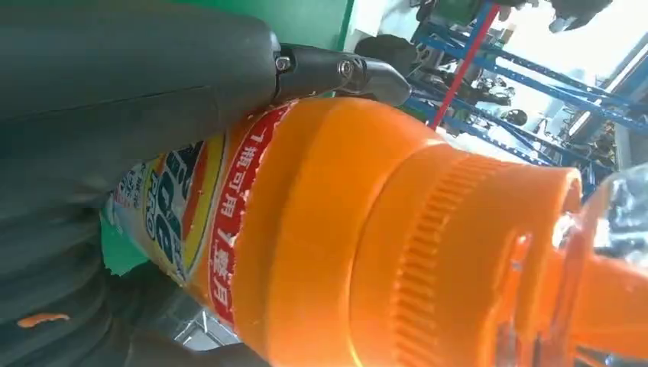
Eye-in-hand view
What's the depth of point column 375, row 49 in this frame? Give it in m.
About 0.839 m from the camera.
